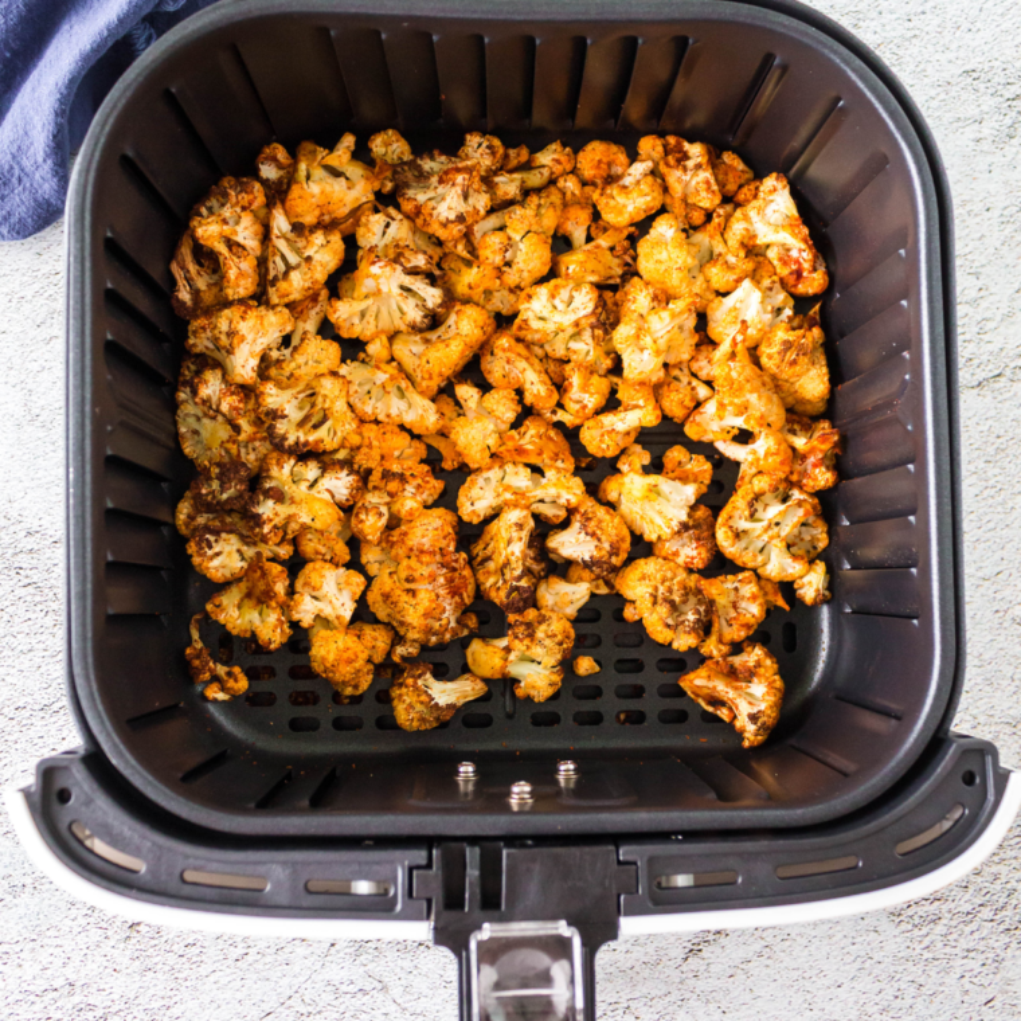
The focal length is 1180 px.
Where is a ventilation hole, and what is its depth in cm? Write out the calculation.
Position in the image: (349, 887)
Opposite edges: (305, 884), (392, 890)
Size in pixels = sqrt((392 - 305)^2 + (890 - 884)^2) = 87 px
Real size: about 2.2 cm
Depth = focal length * real size / size in pixels = 1180 * 2.2 / 87 = 29.8 cm
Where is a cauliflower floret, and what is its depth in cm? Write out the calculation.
Position in the image: (517, 492)
Opposite edges: (457, 495), (583, 491)
Size in pixels = sqrt((583 - 457)^2 + (495 - 491)^2) = 126 px
Real size: about 3.9 cm
Depth = focal length * real size / size in pixels = 1180 * 3.9 / 126 = 36.5 cm
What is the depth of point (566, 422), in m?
0.376
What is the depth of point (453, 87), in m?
0.362
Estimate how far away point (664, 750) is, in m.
0.375
